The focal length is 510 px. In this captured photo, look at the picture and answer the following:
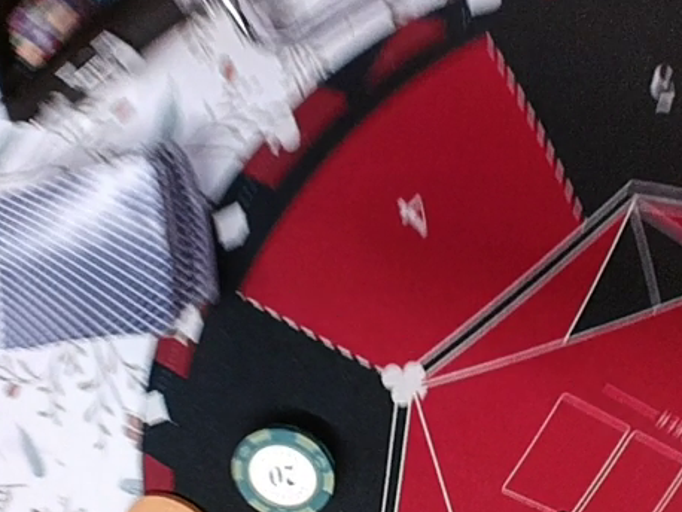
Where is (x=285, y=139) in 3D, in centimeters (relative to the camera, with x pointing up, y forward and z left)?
(4.4, 18.7, 2.1)

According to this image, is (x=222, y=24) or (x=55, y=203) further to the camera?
(x=222, y=24)

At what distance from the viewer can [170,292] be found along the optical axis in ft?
0.539

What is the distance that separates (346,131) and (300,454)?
12.1 centimetres

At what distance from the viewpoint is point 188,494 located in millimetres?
197

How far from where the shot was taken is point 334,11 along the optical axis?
0.185 metres

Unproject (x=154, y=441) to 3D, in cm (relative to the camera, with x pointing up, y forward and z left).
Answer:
(-7.9, 19.8, 8.1)

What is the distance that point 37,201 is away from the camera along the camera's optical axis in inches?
6.62

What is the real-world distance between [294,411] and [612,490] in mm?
137

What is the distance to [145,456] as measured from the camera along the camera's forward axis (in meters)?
0.199

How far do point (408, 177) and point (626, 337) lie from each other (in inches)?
4.08

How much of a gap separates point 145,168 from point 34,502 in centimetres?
19.1

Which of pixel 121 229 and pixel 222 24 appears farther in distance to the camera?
pixel 222 24

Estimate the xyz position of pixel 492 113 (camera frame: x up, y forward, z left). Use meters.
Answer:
(0.053, 0.177, -0.055)

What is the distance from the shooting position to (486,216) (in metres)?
0.179

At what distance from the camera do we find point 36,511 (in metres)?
0.212

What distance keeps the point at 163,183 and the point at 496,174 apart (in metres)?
0.118

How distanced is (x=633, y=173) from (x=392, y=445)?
14.1 centimetres

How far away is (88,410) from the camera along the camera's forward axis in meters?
0.204

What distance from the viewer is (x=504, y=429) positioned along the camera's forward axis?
0.179m

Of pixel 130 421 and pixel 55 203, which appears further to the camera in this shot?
pixel 130 421
